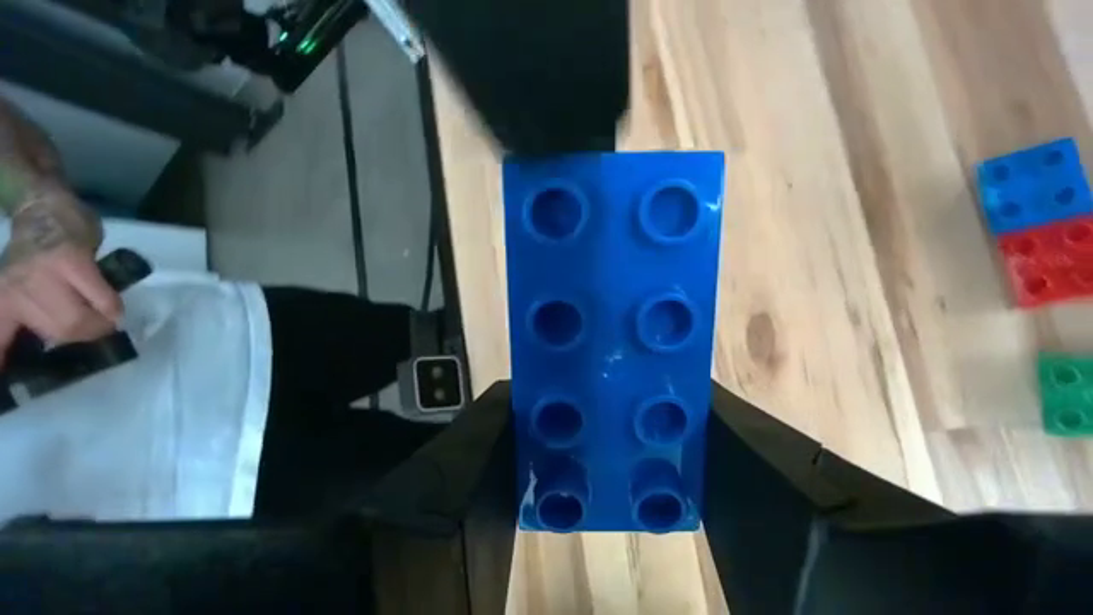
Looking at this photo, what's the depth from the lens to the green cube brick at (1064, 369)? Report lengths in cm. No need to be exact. roughly 22 centimetres
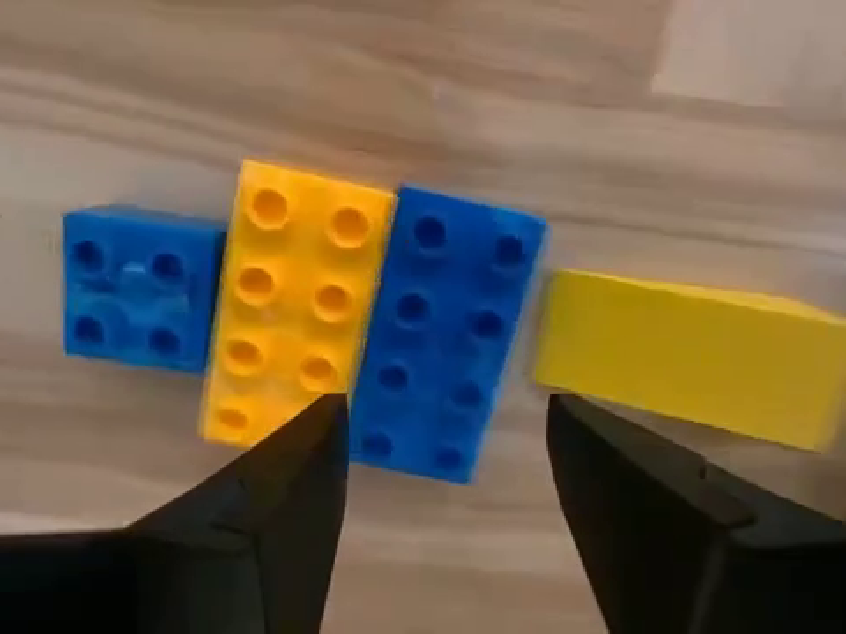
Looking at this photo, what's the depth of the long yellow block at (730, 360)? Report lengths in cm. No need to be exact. roughly 13 centimetres
